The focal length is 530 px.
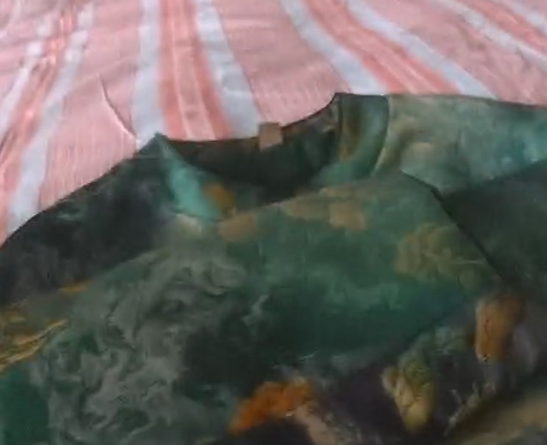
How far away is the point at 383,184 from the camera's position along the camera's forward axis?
0.254 meters

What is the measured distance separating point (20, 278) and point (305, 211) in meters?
0.160

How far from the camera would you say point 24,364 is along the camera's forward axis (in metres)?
0.210

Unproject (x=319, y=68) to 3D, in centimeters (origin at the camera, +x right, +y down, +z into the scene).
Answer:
(3.8, -15.7, 51.8)

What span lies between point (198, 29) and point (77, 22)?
0.308 metres

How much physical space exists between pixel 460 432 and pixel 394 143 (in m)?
0.214

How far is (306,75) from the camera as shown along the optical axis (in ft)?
1.658

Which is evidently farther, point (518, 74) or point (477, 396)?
point (518, 74)

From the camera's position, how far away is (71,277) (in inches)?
10.46

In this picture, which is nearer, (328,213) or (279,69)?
(328,213)

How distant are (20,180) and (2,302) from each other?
21.8 centimetres

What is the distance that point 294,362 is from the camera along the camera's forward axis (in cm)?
18.5

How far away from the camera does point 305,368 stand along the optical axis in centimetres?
18.2

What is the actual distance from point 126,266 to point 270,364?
10.5 centimetres

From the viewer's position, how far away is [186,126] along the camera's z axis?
449 mm

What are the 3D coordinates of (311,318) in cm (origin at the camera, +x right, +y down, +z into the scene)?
(1.5, 3.7, 20.0)

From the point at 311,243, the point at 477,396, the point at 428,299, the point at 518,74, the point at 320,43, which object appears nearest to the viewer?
the point at 477,396

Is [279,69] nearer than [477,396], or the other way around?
[477,396]

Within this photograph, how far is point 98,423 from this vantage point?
18.0 centimetres

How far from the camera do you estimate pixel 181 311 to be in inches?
8.48

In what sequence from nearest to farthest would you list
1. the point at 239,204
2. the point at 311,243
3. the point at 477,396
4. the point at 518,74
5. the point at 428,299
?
1. the point at 477,396
2. the point at 428,299
3. the point at 311,243
4. the point at 239,204
5. the point at 518,74

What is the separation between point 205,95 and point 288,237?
298 millimetres

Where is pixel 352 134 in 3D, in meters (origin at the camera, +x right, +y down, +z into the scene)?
(0.051, -0.060, 0.352)
